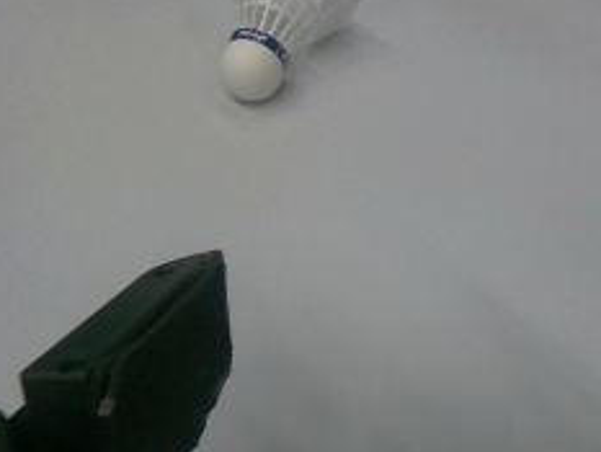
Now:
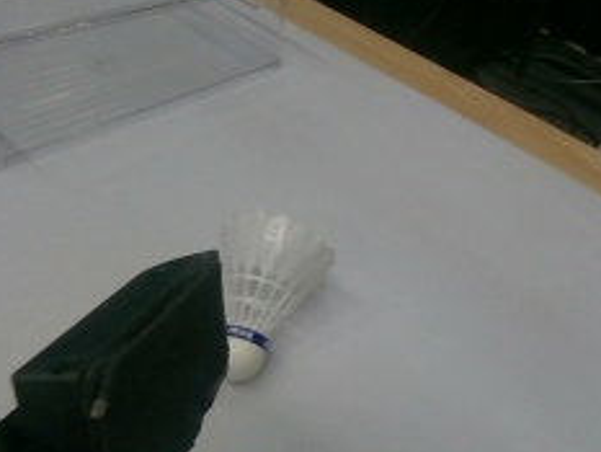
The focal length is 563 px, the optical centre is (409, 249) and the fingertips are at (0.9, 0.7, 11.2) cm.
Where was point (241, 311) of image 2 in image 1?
[253, 14]
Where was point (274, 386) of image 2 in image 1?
[291, 111]
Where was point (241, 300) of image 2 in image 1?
[252, 4]
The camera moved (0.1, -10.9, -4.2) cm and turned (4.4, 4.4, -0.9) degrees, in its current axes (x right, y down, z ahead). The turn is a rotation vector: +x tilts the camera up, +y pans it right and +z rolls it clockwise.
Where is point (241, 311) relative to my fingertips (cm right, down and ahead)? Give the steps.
In image 1: (253, 14)
Lens distortion: small
Corrected for the turn = (253, 14) rotated by (-4.4, -4.4, 0.9) degrees = (214, 56)
Shift in y = 56 - 311 = -255 px
Pixels from centre = 56 - 249 = -193 px
Depth = (focal length × move down - pixels from centre × move ahead) / shift = (563 × (-10.9) - (-193) × (-4.2)) / (-255) = (-6136.7 - 810.6) / (-255) = -6947.3 / (-255) = 27.2 cm
Right of the camera = (x - centre x) × depth / focal length = (241 - 409) × 27.2 / 563 = -8.1 cm
Down from the camera = (y - centre y) × depth / focal length = (311 - 249) × 27.2 / 563 = 3.0 cm
From the fingertips = (right, down, depth) - fingertips = (-8.1, 3.0, 27.2) - (0.9, 0.7, 11.2) = (-9.0, 2.3, 16.0) cm
If I closed now, would that point be between the fingertips? no
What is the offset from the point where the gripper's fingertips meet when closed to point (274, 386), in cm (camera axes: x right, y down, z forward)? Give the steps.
In image 1: (291, 111)
Lens distortion: small
Corrected for the turn = (291, 111) rotated by (-4.4, -4.4, 0.9) degrees = (249, 152)
Shift in y = 152 - 386 = -234 px
Pixels from centre = 152 - 249 = -97 px
Depth = (focal length × move down - pixels from centre × move ahead) / shift = (563 × (-10.9) - (-97) × (-4.2)) / (-234) = (-6136.7 - 407.4) / (-234) = -6544.1 / (-234) = 28.0 cm
Right of the camera = (x - centre x) × depth / focal length = (274 - 409) × 28.0 / 563 = -6.7 cm
Down from the camera = (y - centre y) × depth / focal length = (386 - 249) × 28.0 / 563 = 6.8 cm
From the fingertips = (right, down, depth) - fingertips = (-6.7, 6.8, 28.0) - (0.9, 0.7, 11.2) = (-7.6, 6.1, 16.8) cm
If I closed now, would that point be between the fingertips? no
